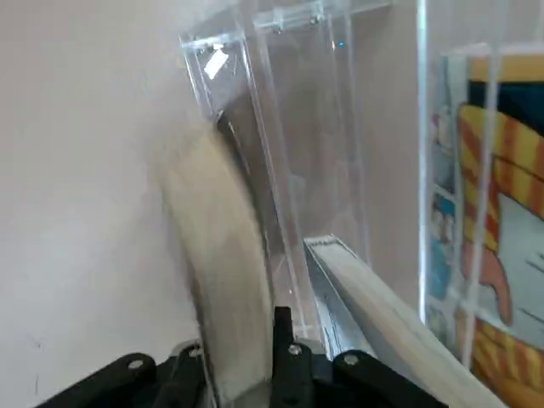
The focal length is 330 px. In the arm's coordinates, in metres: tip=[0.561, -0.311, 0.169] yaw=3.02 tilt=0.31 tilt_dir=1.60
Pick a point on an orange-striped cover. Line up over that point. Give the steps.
Orange-striped cover: pixel (502, 212)
Going straight down, the gripper lands at: (255, 193)
Gap right in the image ≈ 0.076 m
Gap up in the image ≈ 0.071 m (measured parallel to the ground, though from here the point appears below the landing spot)
Image right, in the arm's axes = (cos(yaw), sin(yaw)) = (cos(3.02), sin(3.02)) = (-0.993, 0.121)
Image up, in the arm's axes = (-sin(yaw), cos(yaw)) = (-0.121, -0.993)
Move = gap right × image right + gap up × image up = 0.076 × (-0.993, 0.121) + 0.071 × (-0.121, -0.993) = (-0.084, -0.061) m
New position = tip + move = (0.561, -0.311) + (-0.084, -0.061) = (0.477, -0.372) m
Distance to move = √((-0.084)² + (-0.061)²) = 0.104 m
Lined up before the move (within 0.02 m)? 0.104 ≥ 0.02, so no
